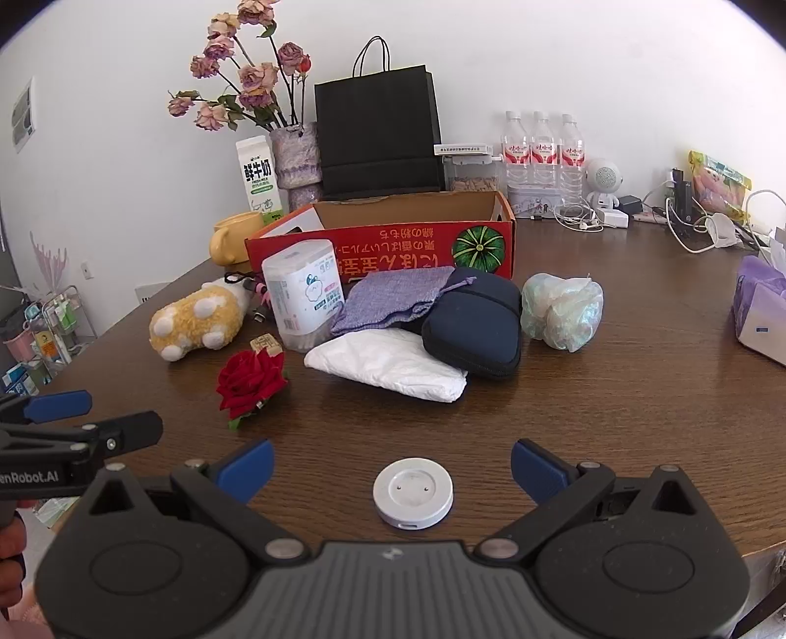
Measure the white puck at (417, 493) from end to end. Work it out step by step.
True span: about 4.0 cm
Opposite edges: (373, 493), (453, 493)
Span in the image = 453 - 373 = 80 px
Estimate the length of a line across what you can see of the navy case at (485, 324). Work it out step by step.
True span: about 7.0 cm
Opposite edges: (434, 306), (522, 338)
Span in the image = sqrt((522 - 434)^2 + (338 - 306)^2) = 94 px
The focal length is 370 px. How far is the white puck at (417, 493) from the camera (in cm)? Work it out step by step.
Distance from the camera = focal length * true span / span in the image = 370 * 4.0 / 80 = 18.5 cm
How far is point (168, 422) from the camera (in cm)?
25.1
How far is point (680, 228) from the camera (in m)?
0.559
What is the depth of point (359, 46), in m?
0.620
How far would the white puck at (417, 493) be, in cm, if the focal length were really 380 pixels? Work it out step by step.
Distance from the camera = focal length * true span / span in the image = 380 * 4.0 / 80 = 19.0 cm
